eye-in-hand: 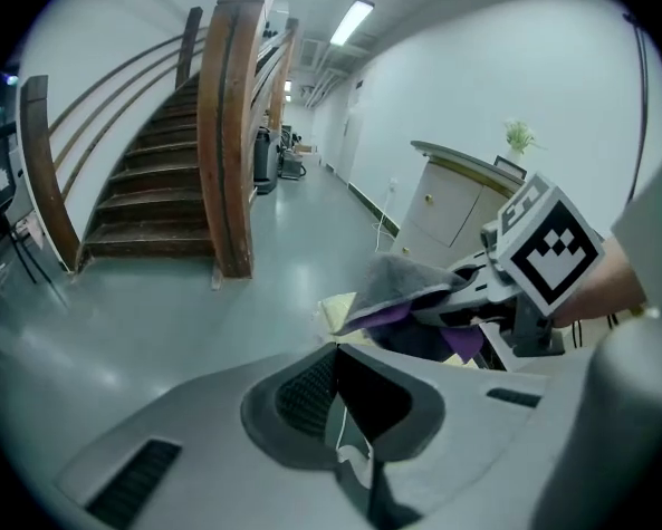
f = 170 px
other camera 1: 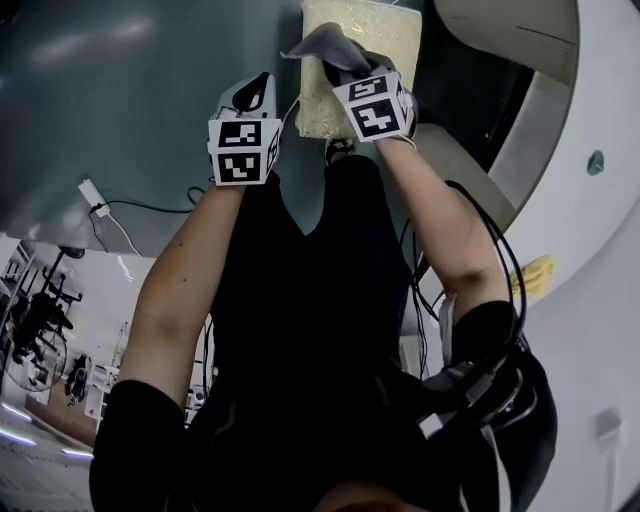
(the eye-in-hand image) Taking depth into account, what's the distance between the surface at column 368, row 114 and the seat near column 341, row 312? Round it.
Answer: 2.7 m
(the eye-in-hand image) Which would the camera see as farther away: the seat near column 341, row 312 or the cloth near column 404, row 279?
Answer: The seat
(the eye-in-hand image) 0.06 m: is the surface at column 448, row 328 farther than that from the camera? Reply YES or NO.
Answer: YES
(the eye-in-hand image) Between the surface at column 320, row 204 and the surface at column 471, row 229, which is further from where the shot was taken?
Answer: The surface at column 320, row 204
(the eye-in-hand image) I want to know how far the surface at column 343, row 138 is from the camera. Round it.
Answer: 2.8 m
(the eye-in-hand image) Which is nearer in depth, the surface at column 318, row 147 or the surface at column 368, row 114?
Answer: The surface at column 368, row 114
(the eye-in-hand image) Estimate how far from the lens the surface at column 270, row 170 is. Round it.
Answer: 1.7 m
